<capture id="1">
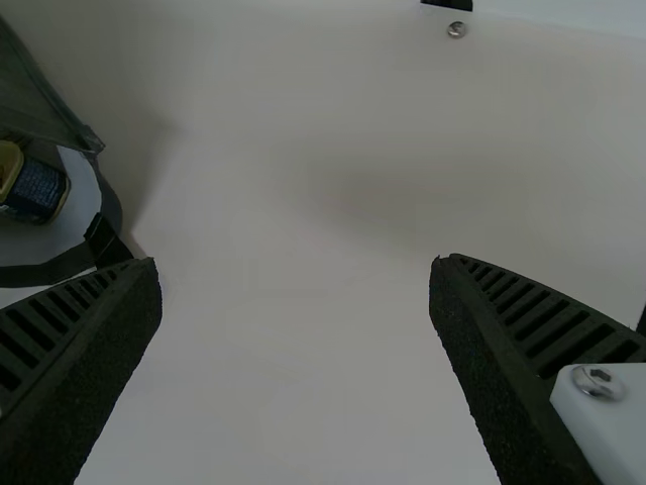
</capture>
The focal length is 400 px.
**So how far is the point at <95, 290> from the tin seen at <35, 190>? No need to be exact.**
~28 cm

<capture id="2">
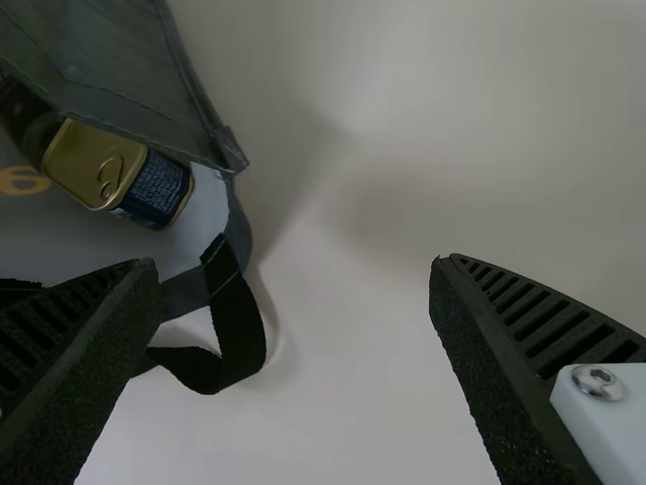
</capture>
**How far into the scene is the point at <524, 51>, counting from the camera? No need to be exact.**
~21 cm

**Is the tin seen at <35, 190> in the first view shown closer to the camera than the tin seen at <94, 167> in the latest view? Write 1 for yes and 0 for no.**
0

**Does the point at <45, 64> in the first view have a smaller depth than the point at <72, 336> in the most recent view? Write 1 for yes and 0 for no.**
0

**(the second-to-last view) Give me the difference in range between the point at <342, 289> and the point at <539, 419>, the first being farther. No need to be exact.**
~19 cm

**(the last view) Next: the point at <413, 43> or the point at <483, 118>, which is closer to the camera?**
the point at <483, 118>

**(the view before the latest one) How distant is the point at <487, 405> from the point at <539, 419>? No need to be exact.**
~2 cm

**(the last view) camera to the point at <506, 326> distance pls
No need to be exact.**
~8 cm

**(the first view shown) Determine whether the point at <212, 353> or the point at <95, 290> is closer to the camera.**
the point at <95, 290>

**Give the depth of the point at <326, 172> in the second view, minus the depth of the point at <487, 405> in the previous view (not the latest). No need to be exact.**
16 cm

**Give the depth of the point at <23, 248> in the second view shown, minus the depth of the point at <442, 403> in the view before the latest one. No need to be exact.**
7 cm

